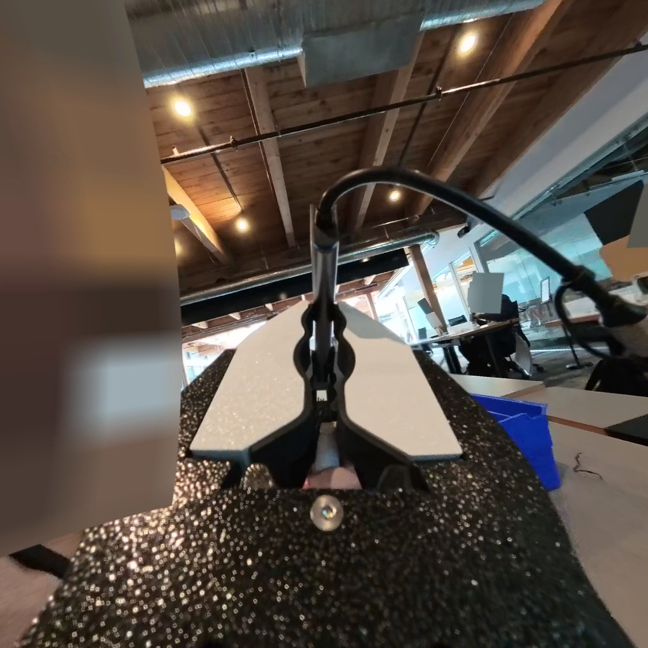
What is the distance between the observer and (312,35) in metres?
1.440

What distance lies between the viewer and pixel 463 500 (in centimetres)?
5.5

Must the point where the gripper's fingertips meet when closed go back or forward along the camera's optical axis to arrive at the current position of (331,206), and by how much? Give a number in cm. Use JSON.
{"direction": "back", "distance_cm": 5.1}

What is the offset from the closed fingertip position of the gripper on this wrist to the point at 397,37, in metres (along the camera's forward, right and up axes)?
(1.423, 0.421, 1.643)

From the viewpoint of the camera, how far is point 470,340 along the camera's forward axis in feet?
10.848

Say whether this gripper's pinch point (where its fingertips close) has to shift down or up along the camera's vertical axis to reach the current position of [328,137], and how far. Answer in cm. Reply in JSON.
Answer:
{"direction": "up", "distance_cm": 222.4}

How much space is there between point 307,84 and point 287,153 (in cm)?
175.6

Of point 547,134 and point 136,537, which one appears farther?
point 547,134

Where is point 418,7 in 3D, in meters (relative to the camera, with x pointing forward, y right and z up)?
(1.470, 0.512, 1.713)

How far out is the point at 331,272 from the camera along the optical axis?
0.111 metres

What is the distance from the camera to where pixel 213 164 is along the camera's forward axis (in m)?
3.168

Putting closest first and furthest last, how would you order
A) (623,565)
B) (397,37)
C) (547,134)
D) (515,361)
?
(623,565) < (397,37) < (515,361) < (547,134)

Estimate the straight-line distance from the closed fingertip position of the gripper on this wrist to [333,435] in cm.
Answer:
13.7

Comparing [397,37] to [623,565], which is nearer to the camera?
[623,565]

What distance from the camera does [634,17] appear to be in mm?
2590

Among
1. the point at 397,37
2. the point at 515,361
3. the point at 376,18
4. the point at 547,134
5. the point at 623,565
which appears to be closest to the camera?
the point at 623,565

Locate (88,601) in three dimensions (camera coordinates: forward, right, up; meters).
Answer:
(0.042, -0.036, -0.043)

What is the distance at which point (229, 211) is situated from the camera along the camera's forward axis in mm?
4078

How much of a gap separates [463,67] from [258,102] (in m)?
2.282

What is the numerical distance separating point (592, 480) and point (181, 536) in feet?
1.617

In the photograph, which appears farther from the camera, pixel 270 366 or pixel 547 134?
pixel 547 134

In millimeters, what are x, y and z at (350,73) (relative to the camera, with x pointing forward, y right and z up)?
(1697, 163, 1562)

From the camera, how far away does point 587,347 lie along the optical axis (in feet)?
1.279

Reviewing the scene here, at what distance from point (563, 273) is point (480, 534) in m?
0.088

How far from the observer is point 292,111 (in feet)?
9.136

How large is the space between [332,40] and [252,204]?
2829 millimetres

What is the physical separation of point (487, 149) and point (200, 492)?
5814 mm
